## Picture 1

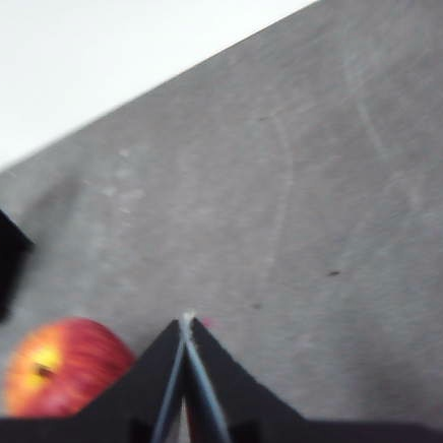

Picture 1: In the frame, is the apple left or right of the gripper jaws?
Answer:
left
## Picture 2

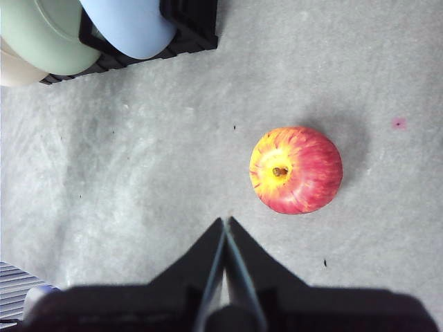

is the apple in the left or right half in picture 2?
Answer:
right
